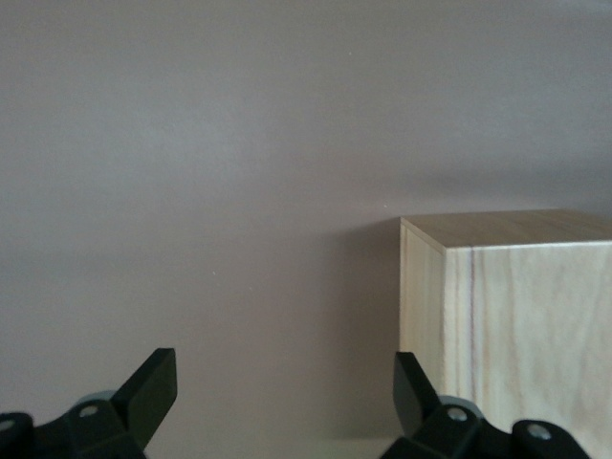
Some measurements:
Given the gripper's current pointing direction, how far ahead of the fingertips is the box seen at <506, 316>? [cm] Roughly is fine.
23

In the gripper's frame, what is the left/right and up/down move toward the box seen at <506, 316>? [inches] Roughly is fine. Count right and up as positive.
9, -2

